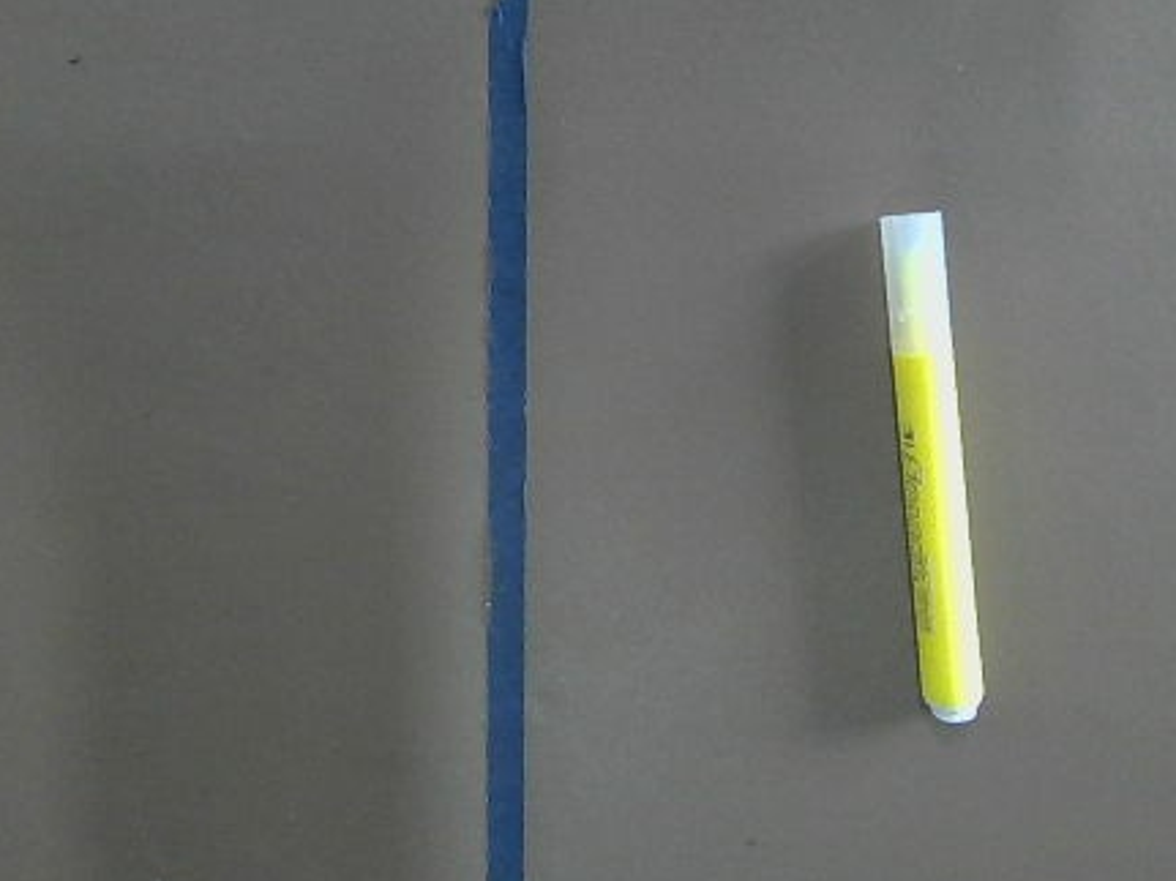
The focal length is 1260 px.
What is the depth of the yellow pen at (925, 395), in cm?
32.9
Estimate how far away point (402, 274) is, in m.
0.327
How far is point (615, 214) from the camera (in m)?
0.327
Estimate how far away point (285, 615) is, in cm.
33.3
